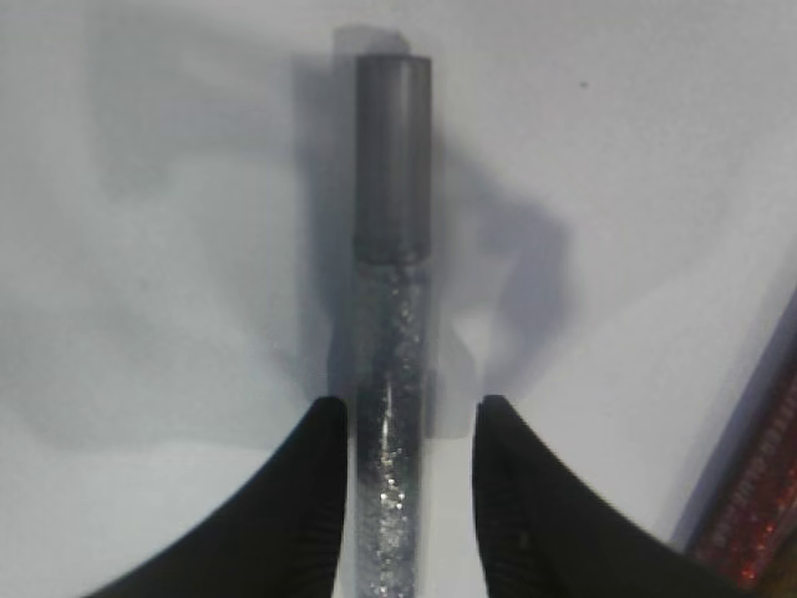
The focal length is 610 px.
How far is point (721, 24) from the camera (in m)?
0.105
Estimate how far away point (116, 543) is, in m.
0.134
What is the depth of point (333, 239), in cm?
11.2
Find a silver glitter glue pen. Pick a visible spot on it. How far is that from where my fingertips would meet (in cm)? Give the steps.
Where the fingertips would meet: pixel (412, 459), depth ≈ 12.0 cm
Silver glitter glue pen: pixel (394, 84), depth ≈ 9.6 cm
Ahead = object depth - fingertip depth = 9.6 - 12.0 = -2.4 cm
Right of the fingertips ≈ -0.3 cm
Down from the fingertips ≈ -6.6 cm
Straight-line distance = √(ahead² + right² + down²) = √((-2.4)² + (-0.3)² + (-6.6)²) = 7.0 cm
